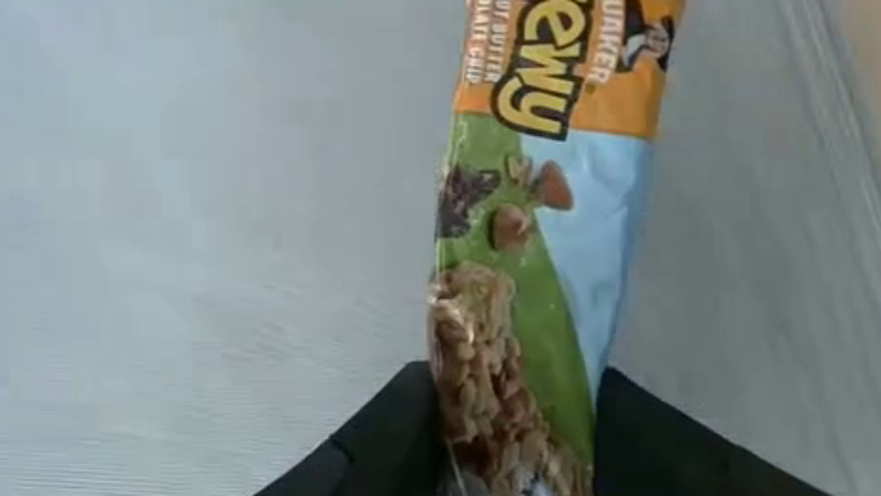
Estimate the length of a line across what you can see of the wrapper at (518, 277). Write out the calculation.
Physical size ≈ 3.0 cm
Opposite edges: (435, 267), (623, 291)
Size in pixels = sqrt((623 - 435)^2 + (291 - 267)^2) = 190 px
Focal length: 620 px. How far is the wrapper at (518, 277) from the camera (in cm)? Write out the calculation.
Distance from the camera = focal length * physical size / size in pixels = 620 * 3.0 / 190 = 9.8 cm
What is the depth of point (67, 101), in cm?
14.7
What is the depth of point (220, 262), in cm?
14.1
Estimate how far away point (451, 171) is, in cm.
9.8
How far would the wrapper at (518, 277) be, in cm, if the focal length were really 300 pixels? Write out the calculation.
Distance from the camera = focal length * physical size / size in pixels = 300 * 3.0 / 190 = 4.7 cm
